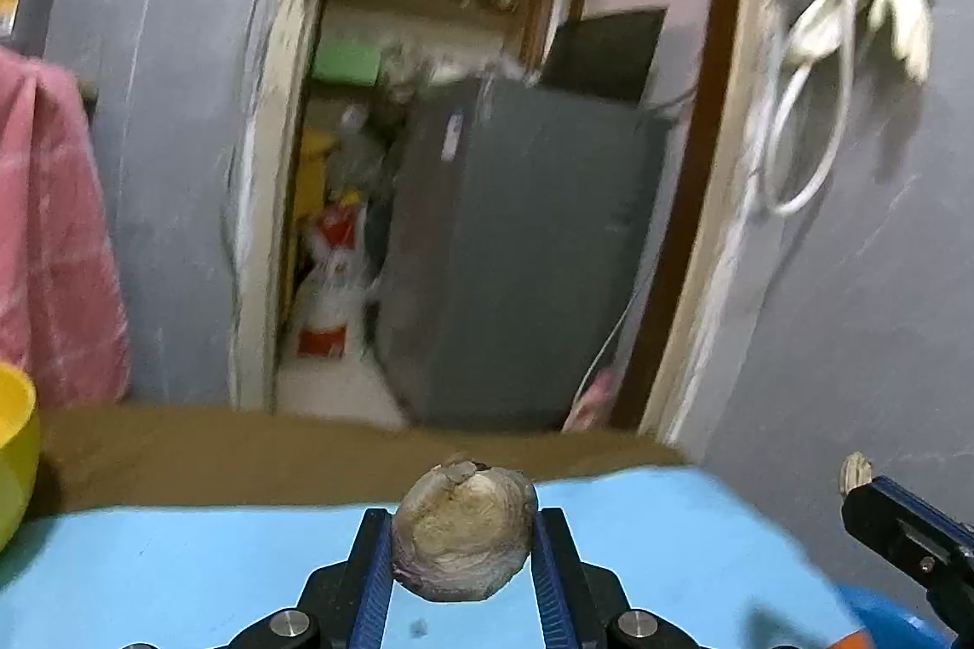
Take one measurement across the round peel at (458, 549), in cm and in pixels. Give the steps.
True span ≈ 3.3 cm
Opposite edges: (447, 602), (478, 462)
Span in the image = √((478 − 447)² + (602 − 462)²) = 143 px
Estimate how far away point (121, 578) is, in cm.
17.6
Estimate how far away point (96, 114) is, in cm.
44.5
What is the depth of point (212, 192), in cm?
54.5
